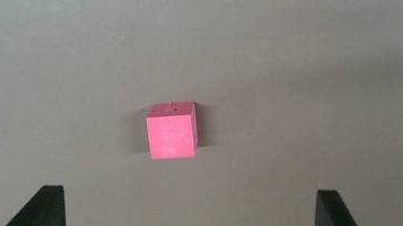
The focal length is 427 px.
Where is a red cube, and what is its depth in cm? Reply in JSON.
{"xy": [171, 132], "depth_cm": 56.3}
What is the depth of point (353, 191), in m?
0.634
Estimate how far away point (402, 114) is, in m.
0.613
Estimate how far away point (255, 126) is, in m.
0.620
